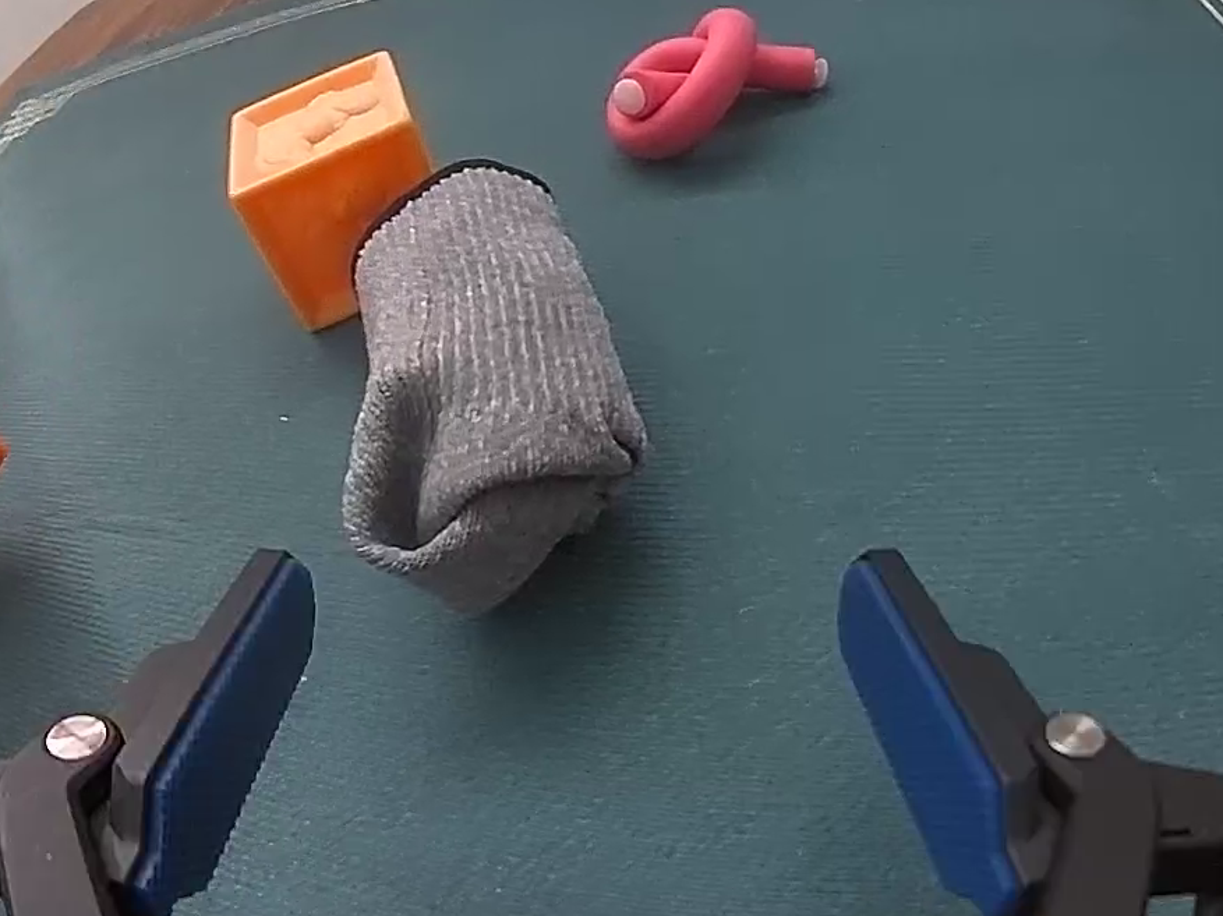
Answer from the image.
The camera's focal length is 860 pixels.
The grey glove at (494, 438) is approximately 1.9 in in width.
From the lens, the grey glove at (494, 438) is about 5.6 in away.
